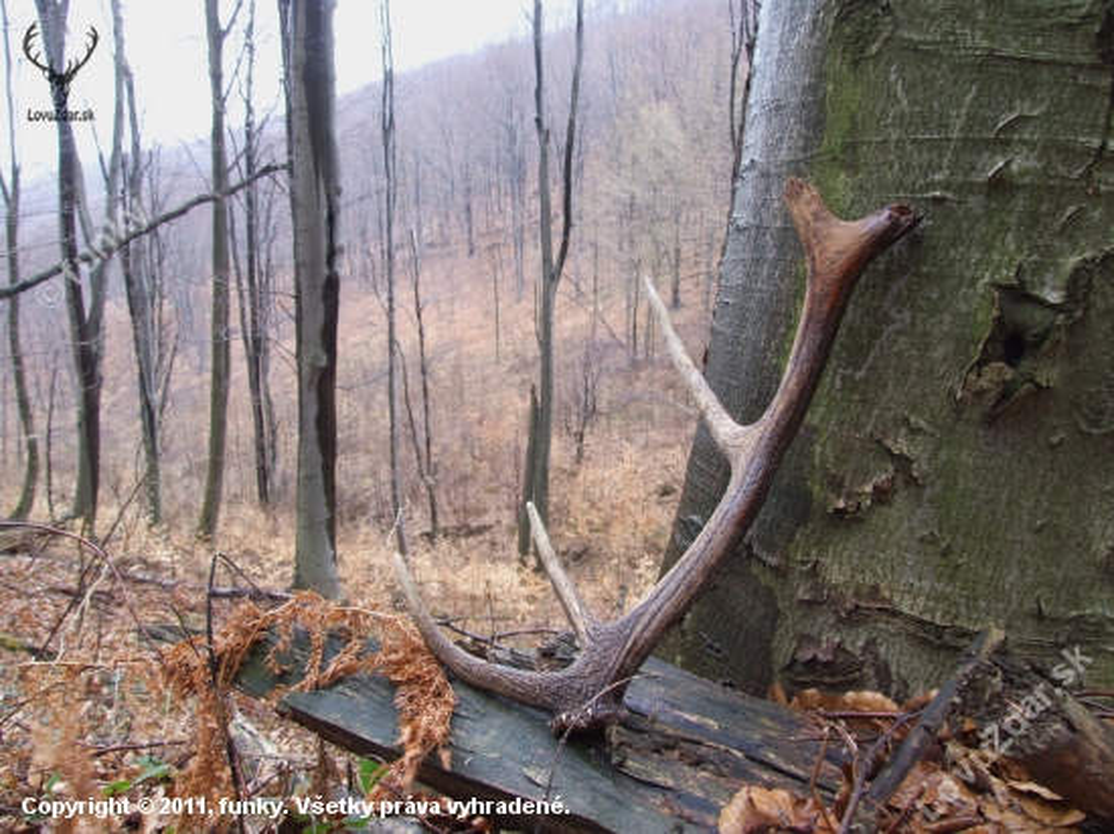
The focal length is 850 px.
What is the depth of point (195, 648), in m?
0.986
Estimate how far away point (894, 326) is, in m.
0.919
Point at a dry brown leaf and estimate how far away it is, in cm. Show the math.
Position in the image: (843, 701)
Opposite edges: (792, 699), (900, 707)
Apparent size = sqrt((900 - 792)^2 + (707 - 699)^2) = 108 px
Actual size: about 11.7 cm
Distance = focal length * actual size / apparent size = 850 * 11.7 / 108 = 92.1 cm
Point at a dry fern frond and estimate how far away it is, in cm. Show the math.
Position in the image: (353, 658)
Opposite edges: (169, 679), (444, 679)
Apparent size = 444 - 169 = 275 px
Actual size: about 31.0 cm
Distance = focal length * actual size / apparent size = 850 * 31.0 / 275 = 95.8 cm
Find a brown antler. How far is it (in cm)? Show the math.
Position in the image: (732, 513)
Opposite edges: (533, 703), (894, 205)
Apparent size = sqrt((894 - 533)^2 + (703 - 205)^2) = 615 px
Actual size: about 66.4 cm
Distance = focal length * actual size / apparent size = 850 * 66.4 / 615 = 91.8 cm
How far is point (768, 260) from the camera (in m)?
1.048
